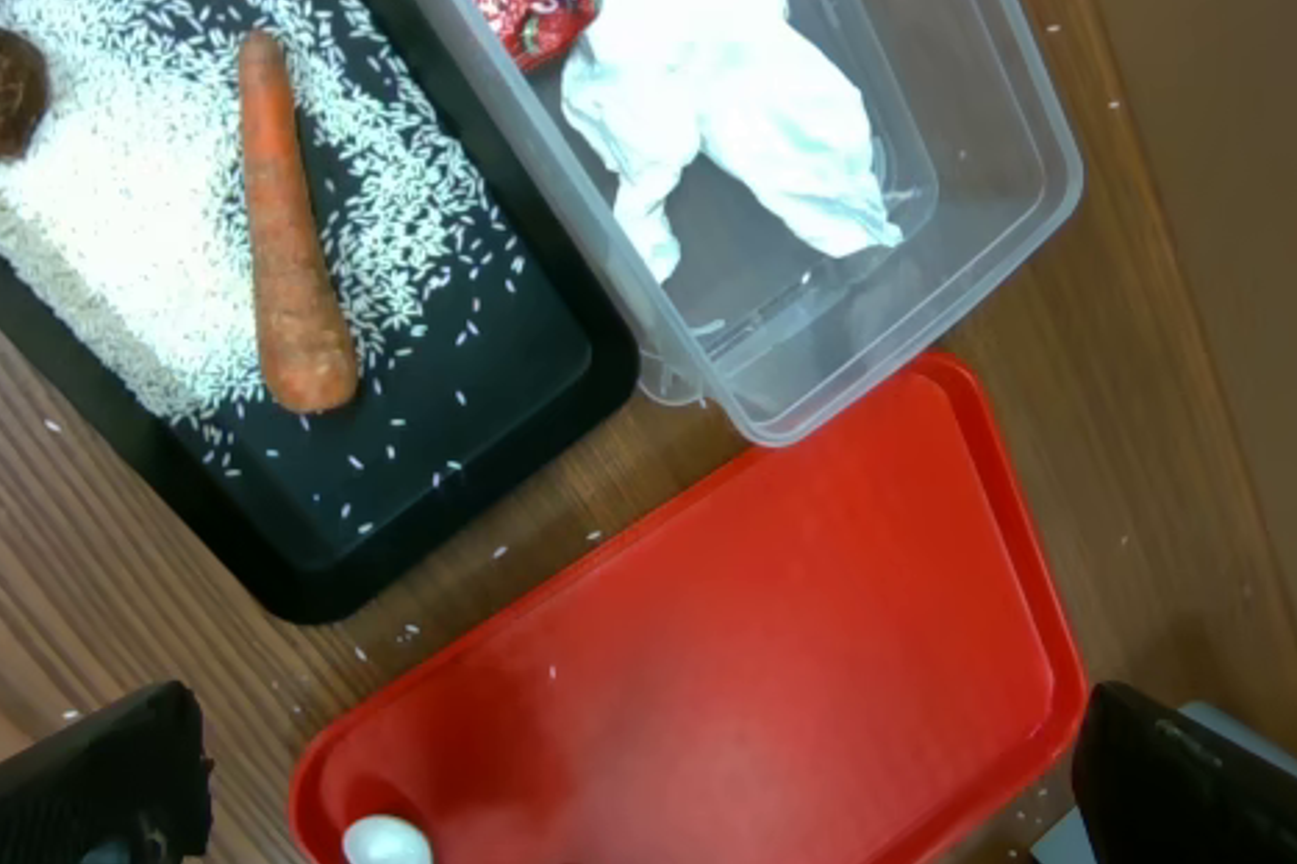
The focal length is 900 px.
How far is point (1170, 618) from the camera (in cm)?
59.7
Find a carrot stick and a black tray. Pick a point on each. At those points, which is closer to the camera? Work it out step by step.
Carrot stick: pixel (306, 370), depth ≈ 34.3 cm
Black tray: pixel (542, 376), depth ≈ 41.4 cm
Comparison: 34.3 < 41.4
Answer: carrot stick
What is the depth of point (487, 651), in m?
0.432
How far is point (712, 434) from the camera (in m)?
0.453
